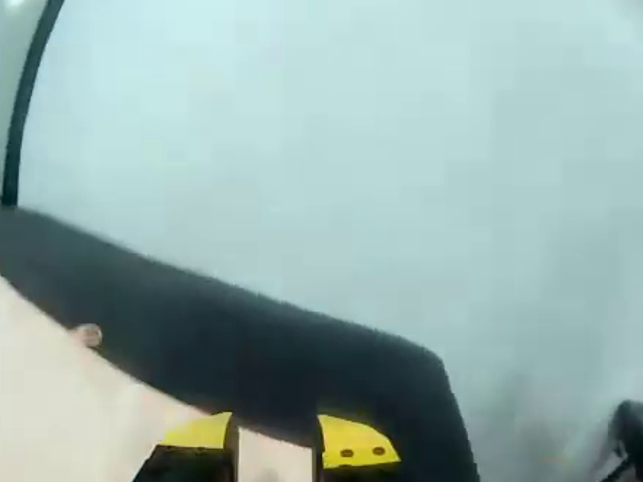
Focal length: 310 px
Out of the spot at column 438, row 245 and the dark tabletop at column 282, row 356, which one is the farther away?
Answer:
The spot at column 438, row 245.
Please report the distance between the lens and the spot at column 111, row 169. (in mm)
Answer:
Approximately 563 mm.
Which of the two, the spot at column 260, row 423 or the spot at column 126, row 74, is further from the camera?
Answer:
The spot at column 126, row 74.
